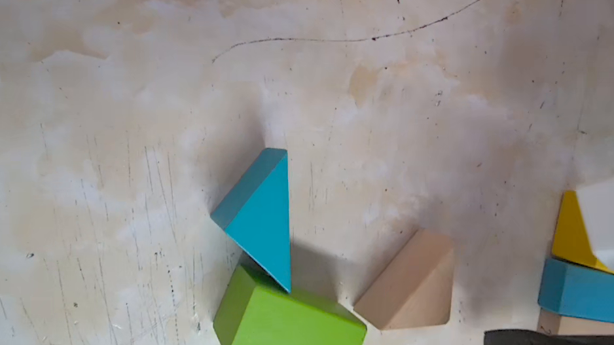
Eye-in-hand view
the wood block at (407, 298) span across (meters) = 0.049
